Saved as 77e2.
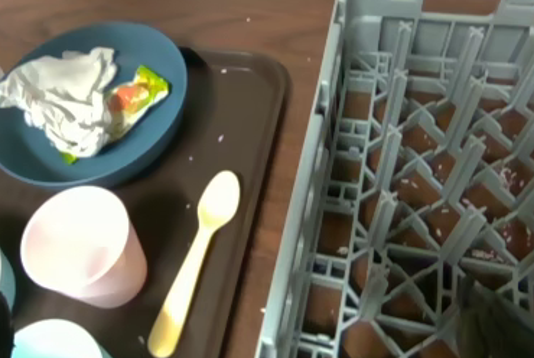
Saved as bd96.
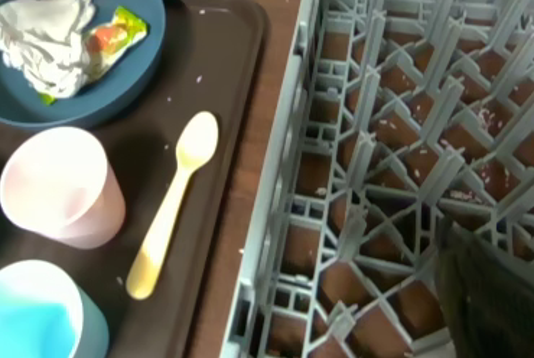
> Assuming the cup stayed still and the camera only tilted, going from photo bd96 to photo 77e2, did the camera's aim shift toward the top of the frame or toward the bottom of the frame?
toward the top of the frame
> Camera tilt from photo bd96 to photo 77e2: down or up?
up
